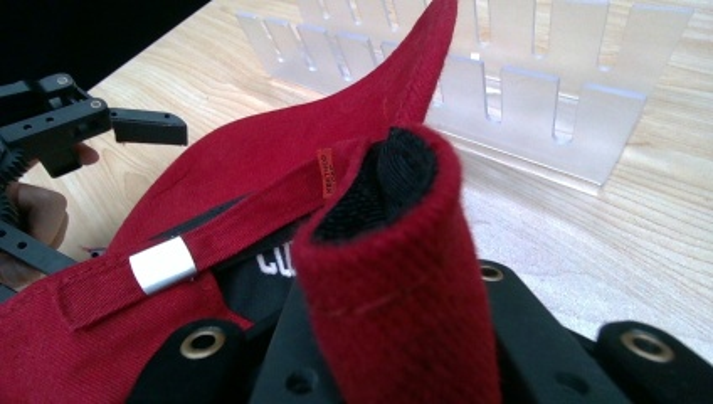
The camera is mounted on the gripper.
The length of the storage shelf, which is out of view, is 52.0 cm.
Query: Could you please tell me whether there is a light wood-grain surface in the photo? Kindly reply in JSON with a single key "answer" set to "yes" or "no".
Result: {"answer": "yes"}
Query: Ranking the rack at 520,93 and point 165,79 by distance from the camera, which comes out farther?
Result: point 165,79
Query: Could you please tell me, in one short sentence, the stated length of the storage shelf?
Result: The storage shelf's stated length is 52.0 cm.
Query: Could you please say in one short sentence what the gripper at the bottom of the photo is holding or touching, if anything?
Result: It appears to be holding a red fabric item that looks like a cap.
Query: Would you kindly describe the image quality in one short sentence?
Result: The image is a little soft and grainy, though the main objects are still clear.
